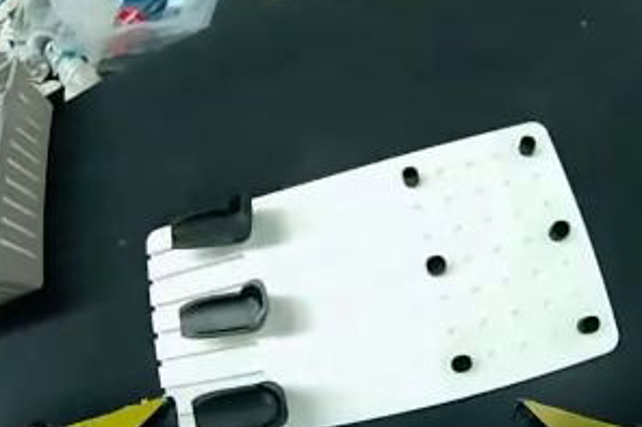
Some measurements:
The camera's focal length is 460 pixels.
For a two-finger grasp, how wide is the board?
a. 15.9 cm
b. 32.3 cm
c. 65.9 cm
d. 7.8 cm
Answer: a. 15.9 cm
